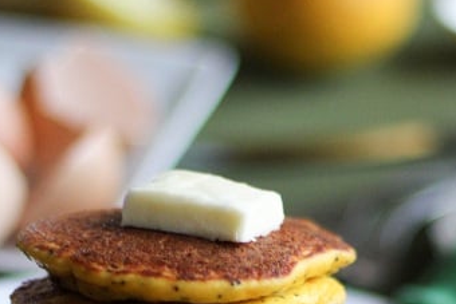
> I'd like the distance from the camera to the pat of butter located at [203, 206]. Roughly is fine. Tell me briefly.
Close to 43 cm.
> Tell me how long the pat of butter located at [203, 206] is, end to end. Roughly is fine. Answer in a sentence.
It's about 4 cm long.
